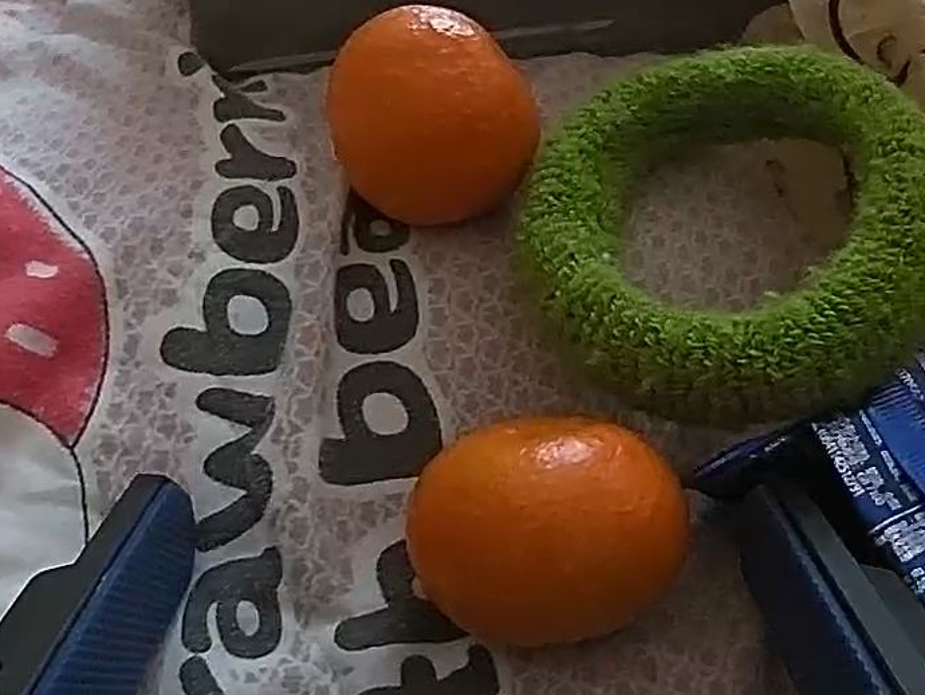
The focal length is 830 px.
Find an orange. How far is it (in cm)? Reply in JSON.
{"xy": [543, 527], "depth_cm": 9.9}
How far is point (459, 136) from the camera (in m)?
0.137
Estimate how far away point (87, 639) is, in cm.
7.7
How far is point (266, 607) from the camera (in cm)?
10.9
